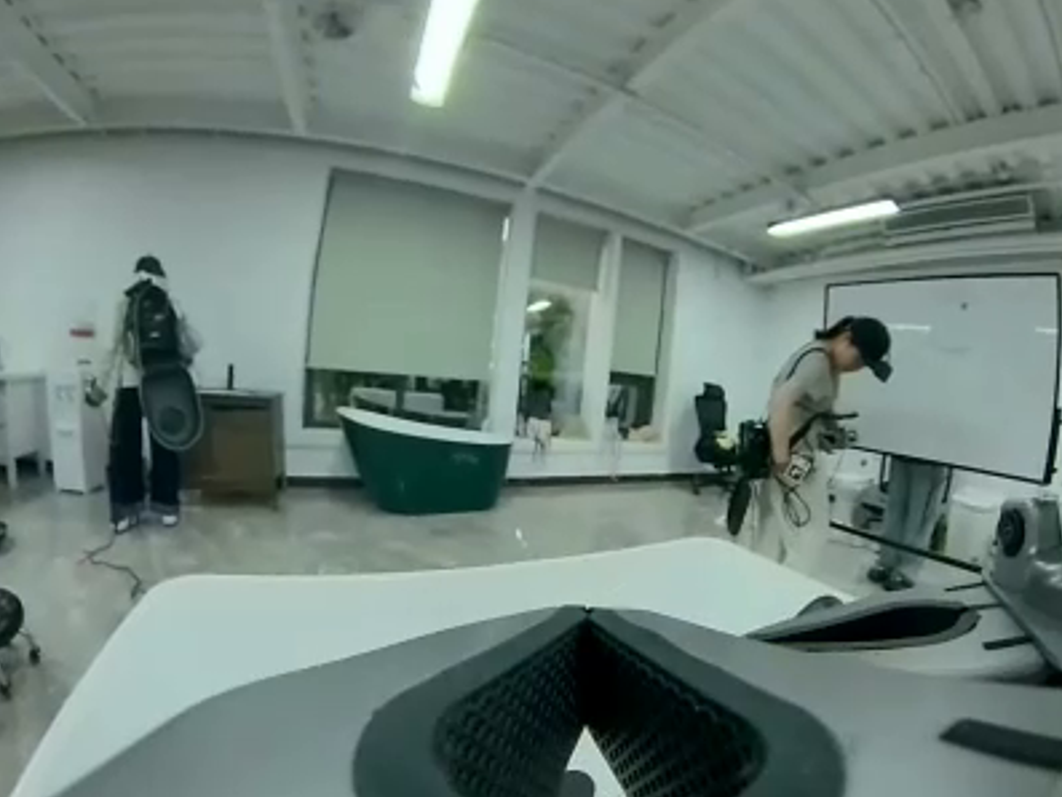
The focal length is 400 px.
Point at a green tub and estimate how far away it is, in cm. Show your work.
Position in the image: (429, 456)
Opposite edges: (351, 456), (504, 476)
Apparent span = √((504 − 351)² + (476 − 456)²) = 154 px
True span ≈ 107.4 cm
Depth = focal length × true span / apparent span = 400 × 107.4 / 154 = 279.0 cm
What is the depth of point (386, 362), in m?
3.12
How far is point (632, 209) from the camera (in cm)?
366.8
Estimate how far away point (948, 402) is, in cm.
152.7
